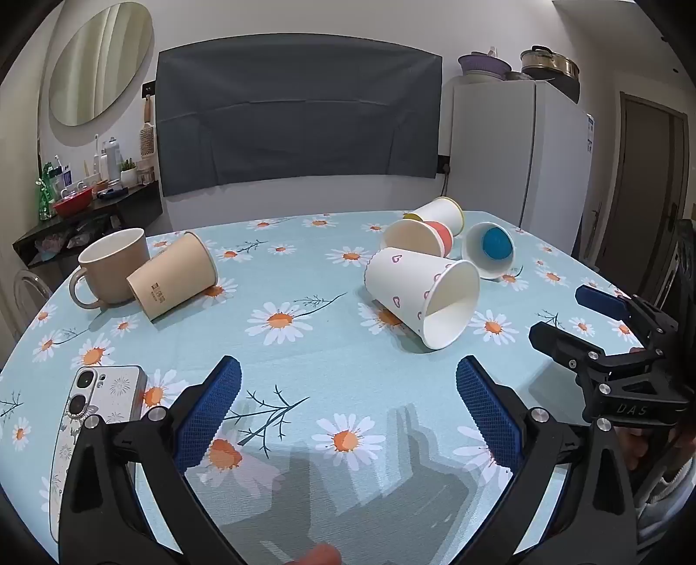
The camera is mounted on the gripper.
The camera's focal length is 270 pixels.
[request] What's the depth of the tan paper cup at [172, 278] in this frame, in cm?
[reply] 21.8 centimetres
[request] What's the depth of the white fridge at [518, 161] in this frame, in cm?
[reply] 72.7 centimetres
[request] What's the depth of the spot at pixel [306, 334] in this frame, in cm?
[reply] 22.3 centimetres
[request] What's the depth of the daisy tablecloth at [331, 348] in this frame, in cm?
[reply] 21.1 centimetres
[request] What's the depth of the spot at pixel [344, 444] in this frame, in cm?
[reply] 13.8 centimetres
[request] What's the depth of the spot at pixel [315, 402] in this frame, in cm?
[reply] 16.5 centimetres
